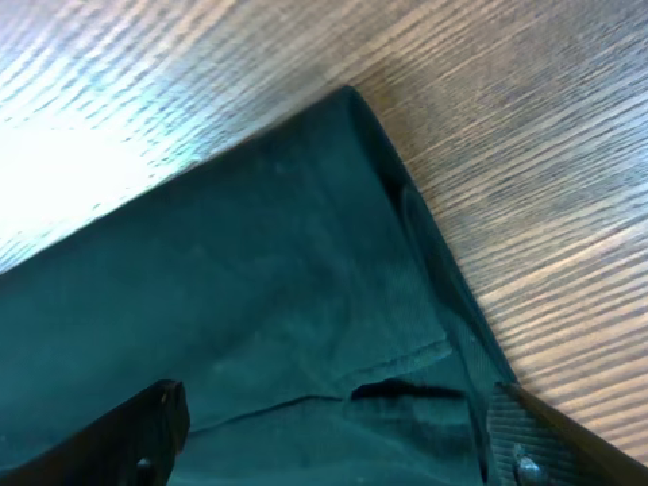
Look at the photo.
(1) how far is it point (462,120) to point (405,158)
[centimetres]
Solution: Roughly 2.0 centimetres in a straight line.
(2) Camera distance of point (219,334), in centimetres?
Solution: 18.1 centimetres from the camera.
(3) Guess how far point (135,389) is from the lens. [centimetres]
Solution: The camera is 20.4 centimetres from point (135,389).
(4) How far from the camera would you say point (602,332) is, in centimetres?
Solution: The depth is 15.0 centimetres.
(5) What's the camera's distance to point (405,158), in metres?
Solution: Point (405,158) sits about 0.135 metres away.
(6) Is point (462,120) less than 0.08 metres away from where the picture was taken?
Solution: No
